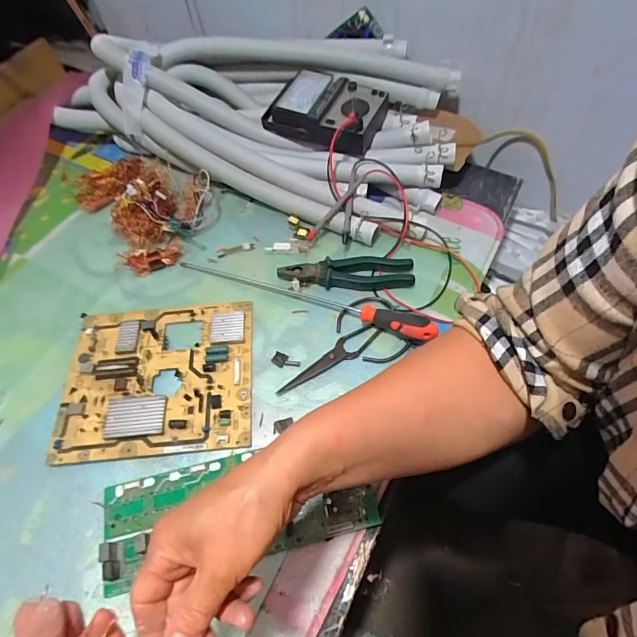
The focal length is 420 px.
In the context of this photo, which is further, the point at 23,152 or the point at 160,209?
the point at 23,152

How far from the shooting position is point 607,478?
273 mm

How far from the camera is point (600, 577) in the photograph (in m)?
0.475

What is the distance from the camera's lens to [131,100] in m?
0.703

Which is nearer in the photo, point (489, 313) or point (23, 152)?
point (489, 313)

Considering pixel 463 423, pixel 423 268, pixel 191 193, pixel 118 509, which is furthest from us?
pixel 191 193

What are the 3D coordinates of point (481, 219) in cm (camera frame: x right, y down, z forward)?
(27.1, -16.2, 71.3)

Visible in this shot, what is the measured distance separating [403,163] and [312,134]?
151 millimetres

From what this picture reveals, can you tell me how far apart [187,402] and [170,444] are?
0.177 feet

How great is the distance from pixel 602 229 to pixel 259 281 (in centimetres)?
45.2

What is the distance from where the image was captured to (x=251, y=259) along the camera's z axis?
0.650 metres

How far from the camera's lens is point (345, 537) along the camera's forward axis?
435 millimetres

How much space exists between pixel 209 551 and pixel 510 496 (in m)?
0.281

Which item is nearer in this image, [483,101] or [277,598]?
[277,598]

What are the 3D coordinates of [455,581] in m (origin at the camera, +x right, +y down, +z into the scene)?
(0.220, 0.422, 0.651)

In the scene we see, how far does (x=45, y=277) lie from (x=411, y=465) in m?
0.617

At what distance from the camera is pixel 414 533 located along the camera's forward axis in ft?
2.267

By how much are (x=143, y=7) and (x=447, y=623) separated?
1.262 meters

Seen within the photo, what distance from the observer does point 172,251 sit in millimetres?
648

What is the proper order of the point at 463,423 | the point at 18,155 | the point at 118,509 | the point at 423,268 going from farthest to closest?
the point at 18,155 → the point at 423,268 → the point at 118,509 → the point at 463,423

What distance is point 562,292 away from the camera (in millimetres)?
260

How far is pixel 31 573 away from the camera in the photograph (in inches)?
17.03

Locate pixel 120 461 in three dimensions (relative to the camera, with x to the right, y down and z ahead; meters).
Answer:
(-0.233, 0.169, 0.486)
